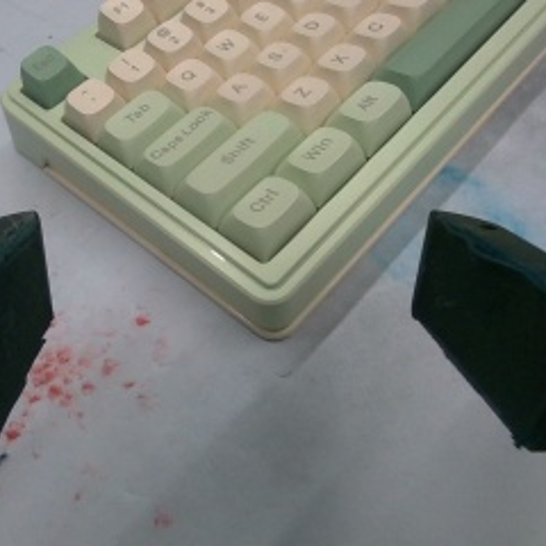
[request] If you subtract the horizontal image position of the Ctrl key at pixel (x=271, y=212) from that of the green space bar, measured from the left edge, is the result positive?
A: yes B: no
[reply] A
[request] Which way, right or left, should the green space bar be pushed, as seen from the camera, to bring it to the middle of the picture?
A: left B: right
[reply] A
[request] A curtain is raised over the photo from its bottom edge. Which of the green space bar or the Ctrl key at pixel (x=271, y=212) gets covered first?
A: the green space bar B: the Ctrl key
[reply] B
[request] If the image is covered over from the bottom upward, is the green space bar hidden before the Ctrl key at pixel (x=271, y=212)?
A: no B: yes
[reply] A
